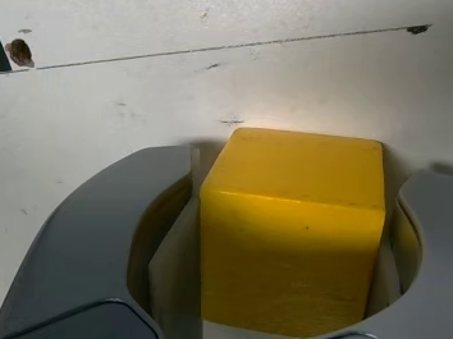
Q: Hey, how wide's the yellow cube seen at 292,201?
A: 3.8 centimetres.
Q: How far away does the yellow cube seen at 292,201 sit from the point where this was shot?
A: 10.4 centimetres.
